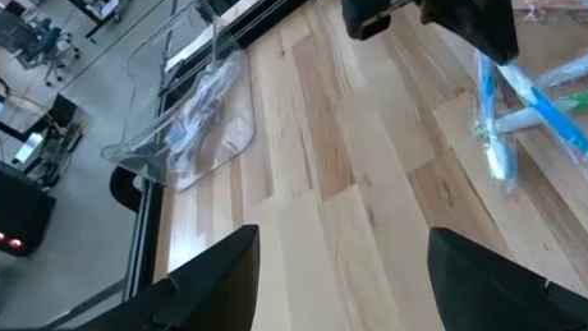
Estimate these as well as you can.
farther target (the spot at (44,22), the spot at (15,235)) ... spot at (44,22)
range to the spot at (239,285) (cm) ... 8
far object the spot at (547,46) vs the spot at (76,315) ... spot at (76,315)
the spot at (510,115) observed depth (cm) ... 31
